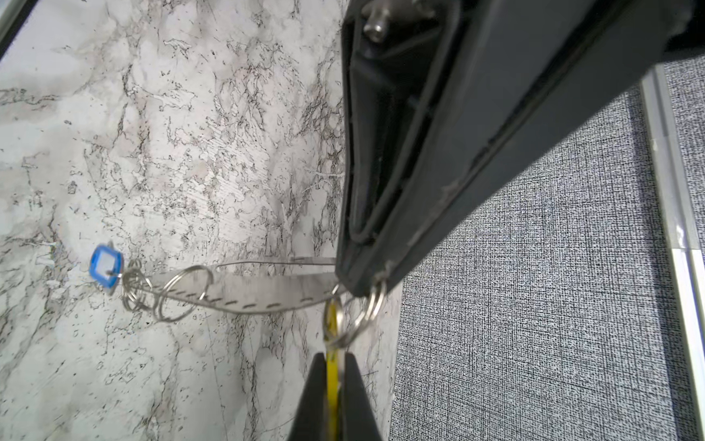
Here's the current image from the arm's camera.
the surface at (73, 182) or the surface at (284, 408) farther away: The surface at (284, 408).
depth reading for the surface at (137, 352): 10.4 inches.
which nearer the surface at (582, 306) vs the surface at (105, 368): The surface at (105, 368).
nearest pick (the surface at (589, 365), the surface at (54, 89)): The surface at (54, 89).
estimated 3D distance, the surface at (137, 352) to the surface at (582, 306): 27.3 inches.
